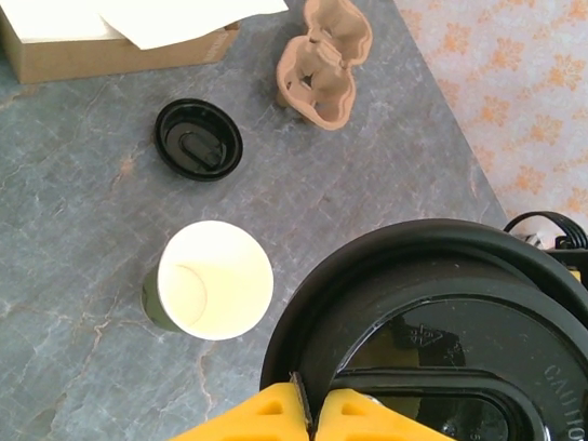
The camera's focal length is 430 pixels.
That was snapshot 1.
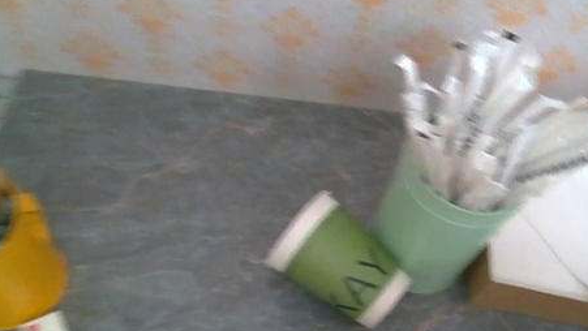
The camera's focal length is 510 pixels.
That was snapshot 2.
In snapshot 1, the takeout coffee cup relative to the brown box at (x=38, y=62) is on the right.
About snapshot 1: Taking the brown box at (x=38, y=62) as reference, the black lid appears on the right side in the photo.
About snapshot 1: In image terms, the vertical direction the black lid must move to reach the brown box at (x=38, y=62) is up.
